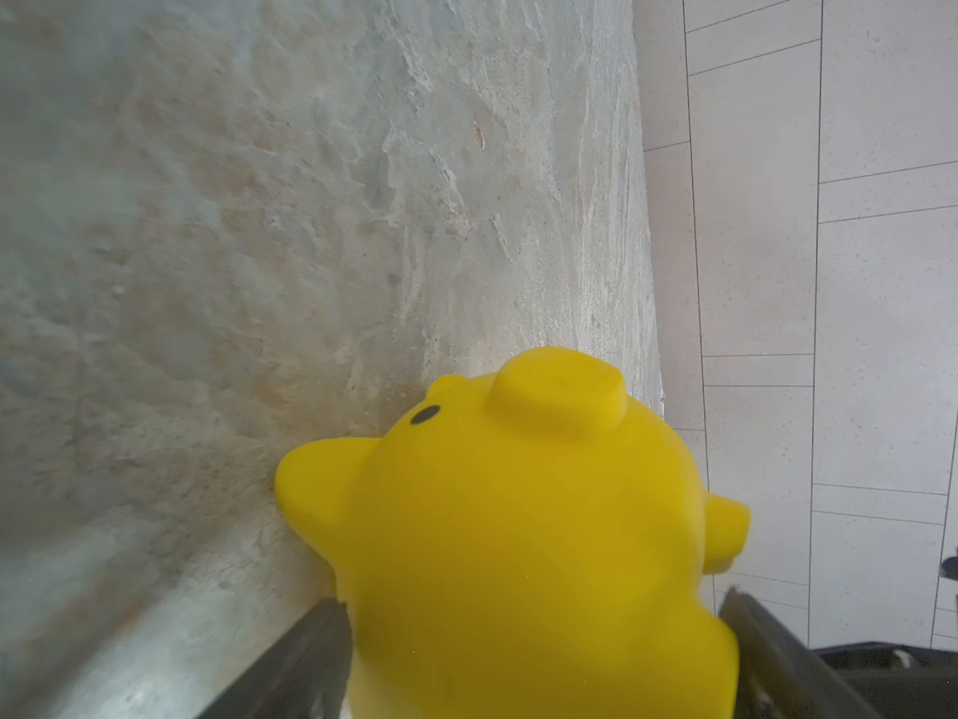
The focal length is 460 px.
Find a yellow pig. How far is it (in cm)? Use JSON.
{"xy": [520, 531], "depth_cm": 8.3}
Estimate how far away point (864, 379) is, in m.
0.536
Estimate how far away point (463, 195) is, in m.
0.188
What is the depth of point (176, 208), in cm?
9.7
